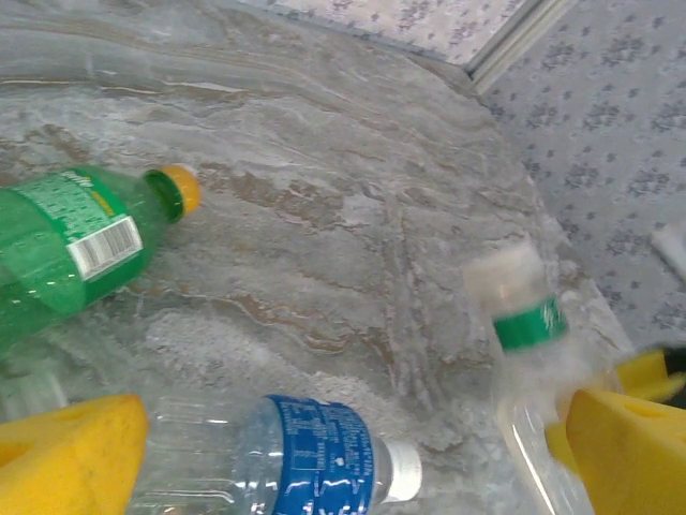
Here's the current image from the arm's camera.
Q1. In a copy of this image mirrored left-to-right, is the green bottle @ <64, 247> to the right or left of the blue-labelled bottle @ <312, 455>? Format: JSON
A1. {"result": "right"}

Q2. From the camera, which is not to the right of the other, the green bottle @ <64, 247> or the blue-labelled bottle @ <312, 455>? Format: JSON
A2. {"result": "the green bottle"}

